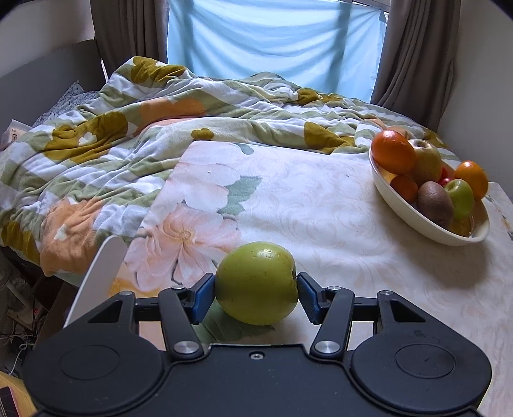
Q: Would the cream oval fruit bowl at 413,215 mostly fit inside a crop of the image's right half?
A: yes
Q: Which half of the photo would a careless crop have to discard to lose the part of the cream oval fruit bowl at 413,215, left or right?
A: right
